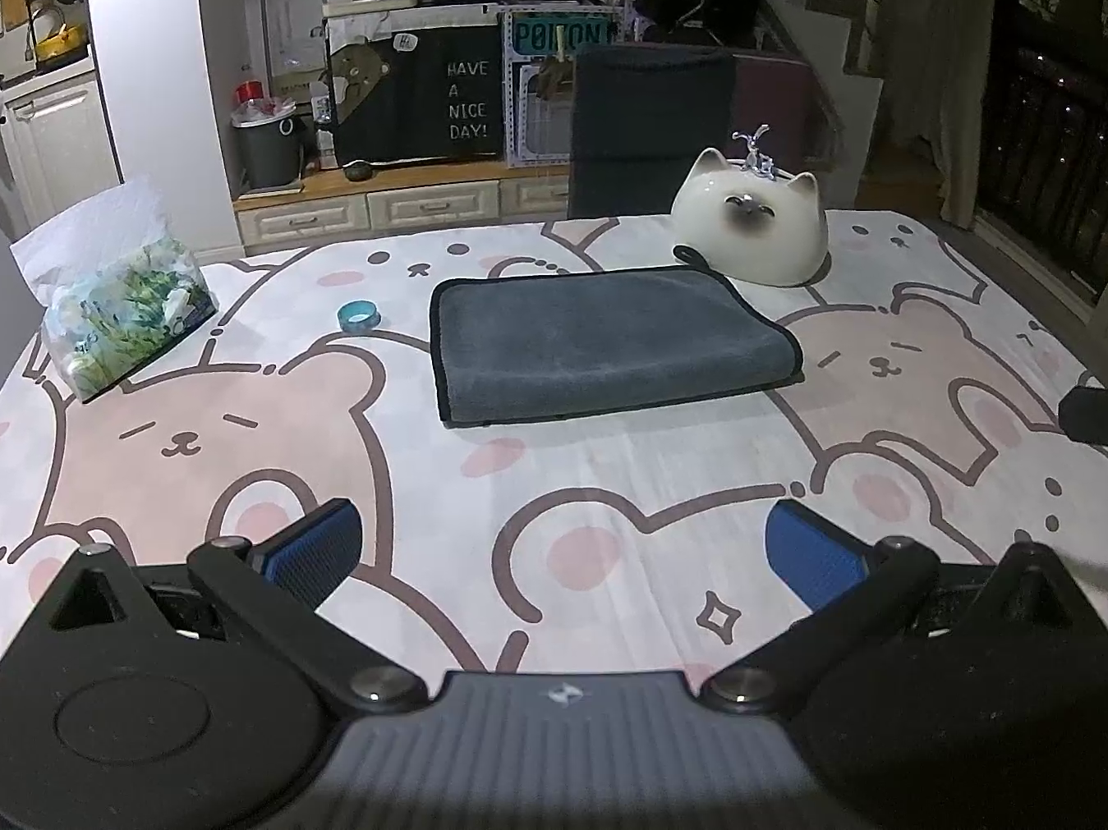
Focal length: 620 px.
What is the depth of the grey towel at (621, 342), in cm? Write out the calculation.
Real size: about 30.0 cm
Endpoints: (432, 354), (789, 333)
Apparent size = sqrt((789 - 432)^2 + (354 - 333)^2) = 358 px
Distance = focal length * real size / apparent size = 620 * 30.0 / 358 = 52.0 cm
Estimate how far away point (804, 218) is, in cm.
58.6
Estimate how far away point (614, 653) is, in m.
0.32
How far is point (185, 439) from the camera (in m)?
0.42
